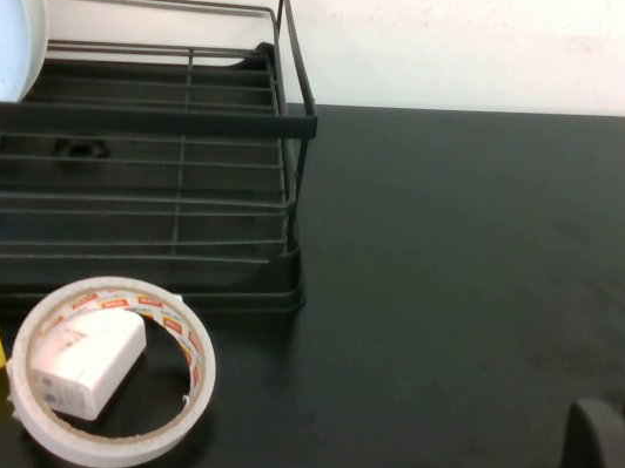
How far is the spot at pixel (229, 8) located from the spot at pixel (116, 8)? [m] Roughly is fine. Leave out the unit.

0.10

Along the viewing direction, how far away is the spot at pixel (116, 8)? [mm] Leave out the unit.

632

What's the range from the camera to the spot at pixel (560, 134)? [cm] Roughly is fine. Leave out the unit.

69

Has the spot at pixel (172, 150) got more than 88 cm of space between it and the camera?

No

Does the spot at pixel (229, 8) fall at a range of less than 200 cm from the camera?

Yes

